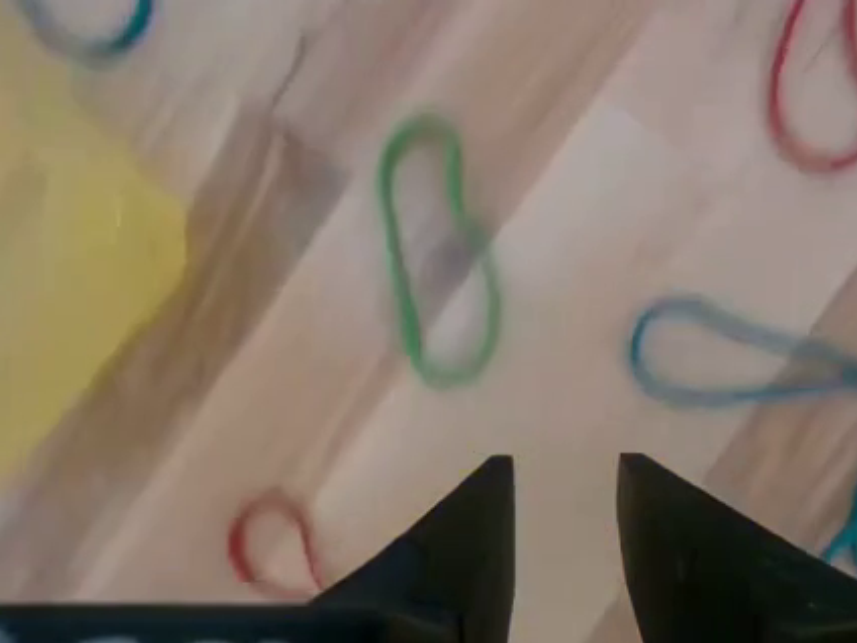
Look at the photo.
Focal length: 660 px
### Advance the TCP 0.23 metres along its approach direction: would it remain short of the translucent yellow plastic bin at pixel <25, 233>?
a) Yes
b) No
b)

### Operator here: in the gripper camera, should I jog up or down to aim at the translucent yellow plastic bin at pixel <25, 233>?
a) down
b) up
b)

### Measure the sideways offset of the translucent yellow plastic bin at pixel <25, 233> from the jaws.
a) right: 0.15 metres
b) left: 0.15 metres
b)

